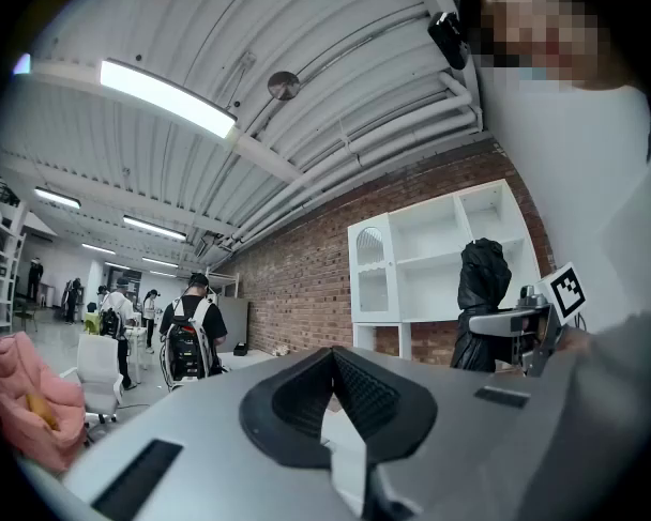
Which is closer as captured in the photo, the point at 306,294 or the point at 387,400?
the point at 387,400

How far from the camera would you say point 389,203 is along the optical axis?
1.28m

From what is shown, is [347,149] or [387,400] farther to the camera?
[347,149]

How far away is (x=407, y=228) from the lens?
1.04 meters

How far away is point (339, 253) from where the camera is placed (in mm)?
1509

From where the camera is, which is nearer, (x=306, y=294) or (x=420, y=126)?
(x=420, y=126)

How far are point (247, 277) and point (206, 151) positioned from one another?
206.5 centimetres

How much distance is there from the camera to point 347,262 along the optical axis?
143.1 cm

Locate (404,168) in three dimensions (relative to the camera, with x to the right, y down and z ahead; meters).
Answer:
(0.703, -0.831, 1.255)

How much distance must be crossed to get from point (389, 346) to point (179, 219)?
3439 mm

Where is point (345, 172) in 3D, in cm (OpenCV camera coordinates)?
(17.5, -78.4, 133.3)

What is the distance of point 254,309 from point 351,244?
6.696ft

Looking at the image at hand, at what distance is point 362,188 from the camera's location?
150.9cm

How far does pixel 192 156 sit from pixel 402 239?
2377mm

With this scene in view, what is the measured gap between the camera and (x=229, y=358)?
59.71 inches

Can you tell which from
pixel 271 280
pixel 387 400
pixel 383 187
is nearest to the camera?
pixel 387 400

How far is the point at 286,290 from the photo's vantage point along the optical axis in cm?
192.2

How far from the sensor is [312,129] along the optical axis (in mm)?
1288

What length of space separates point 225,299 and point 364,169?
2.47 m

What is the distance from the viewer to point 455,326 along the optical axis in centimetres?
78.9

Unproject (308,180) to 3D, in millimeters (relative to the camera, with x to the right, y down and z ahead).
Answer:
(-158, -762, 1438)

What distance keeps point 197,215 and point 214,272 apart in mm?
2657

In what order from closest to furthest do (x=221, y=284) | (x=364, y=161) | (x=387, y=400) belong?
(x=387, y=400) < (x=364, y=161) < (x=221, y=284)
